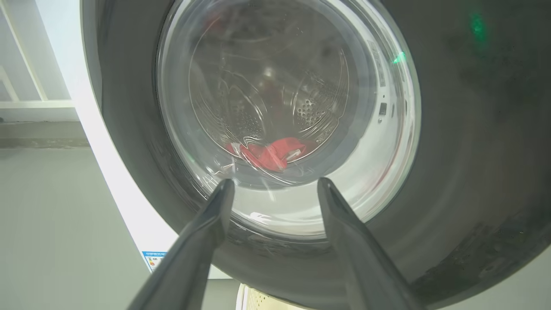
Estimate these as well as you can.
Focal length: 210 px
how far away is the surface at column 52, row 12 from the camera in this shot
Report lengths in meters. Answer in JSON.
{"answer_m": 0.238}
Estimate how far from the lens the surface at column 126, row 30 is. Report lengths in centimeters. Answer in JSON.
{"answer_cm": 24.5}
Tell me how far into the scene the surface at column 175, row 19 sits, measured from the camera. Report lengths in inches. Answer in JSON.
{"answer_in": 10.1}
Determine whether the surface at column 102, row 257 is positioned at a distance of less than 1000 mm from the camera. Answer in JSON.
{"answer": true}
